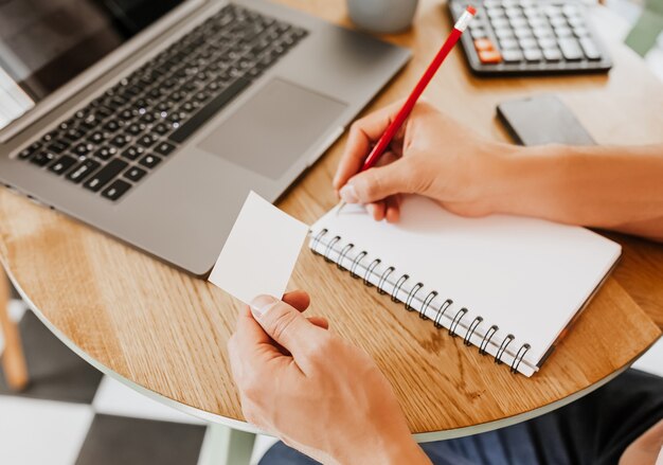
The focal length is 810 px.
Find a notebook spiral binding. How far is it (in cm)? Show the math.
Pixel: (426, 301)
Endpoints: (314, 237), (521, 360)
Size in the image = sqrt((521 - 314)**2 + (360 - 237)**2) = 241 px
Real size ~ 17.2 cm
Depth = focal length * real size / size in the image = 810 * 17.2 / 241 = 57.8 cm
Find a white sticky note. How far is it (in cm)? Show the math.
Pixel: (258, 251)
Endpoints: (236, 297), (280, 210)
Size in the image = sqrt((280 - 236)**2 + (297 - 210)**2) = 97 px
Real size ~ 6.7 cm
Depth = focal length * real size / size in the image = 810 * 6.7 / 97 = 55.9 cm
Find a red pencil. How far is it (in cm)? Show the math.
Pixel: (417, 91)
Endpoints: (337, 212), (472, 9)
Size in the image = sqrt((472 - 337)**2 + (212 - 9)**2) = 244 px
Real size ~ 19.2 cm
Depth = focal length * real size / size in the image = 810 * 19.2 / 244 = 63.7 cm
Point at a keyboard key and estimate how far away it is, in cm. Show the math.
Pixel: (209, 110)
Endpoints: (173, 141), (247, 79)
Size in the image = sqrt((247 - 173)**2 + (141 - 79)**2) = 97 px
Real size ~ 8.6 cm
Depth = focal length * real size / size in the image = 810 * 8.6 / 97 = 71.8 cm
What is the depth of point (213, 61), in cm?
77.8
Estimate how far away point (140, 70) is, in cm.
76.3
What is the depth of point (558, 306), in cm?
58.7
